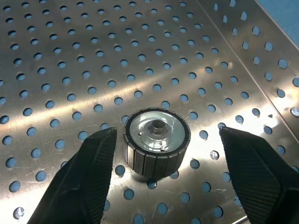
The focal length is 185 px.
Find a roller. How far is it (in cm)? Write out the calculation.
Position in the image: (157, 142)
Edges: (140, 175), (166, 110)
Size in the image = √((166 − 140)² + (175 − 110)²) = 70 px
Actual size ≈ 4.4 cm
Distance from the camera = focal length × actual size / size in the image = 185 × 4.4 / 70 = 11.6 cm
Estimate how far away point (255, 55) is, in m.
0.181
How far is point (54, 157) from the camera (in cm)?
14.0
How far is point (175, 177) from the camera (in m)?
0.138
